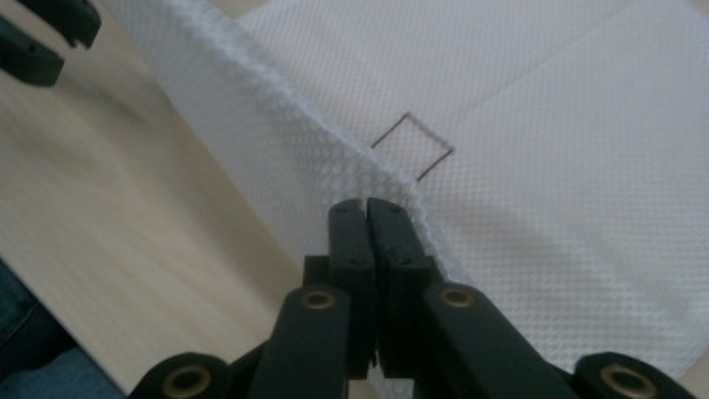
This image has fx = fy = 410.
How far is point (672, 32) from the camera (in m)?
0.248
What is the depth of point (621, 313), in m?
0.183
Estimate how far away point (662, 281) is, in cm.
18.8
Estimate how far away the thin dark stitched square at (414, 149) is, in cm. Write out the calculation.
Actual size ≈ 3.2 cm
Endpoints: (391, 126), (432, 167)
Apparent size = sqrt((432 - 391)^2 + (167 - 126)^2) = 58 px
Distance = focal length * actual size / apparent size = 410 * 3.2 / 58 = 22.6 cm
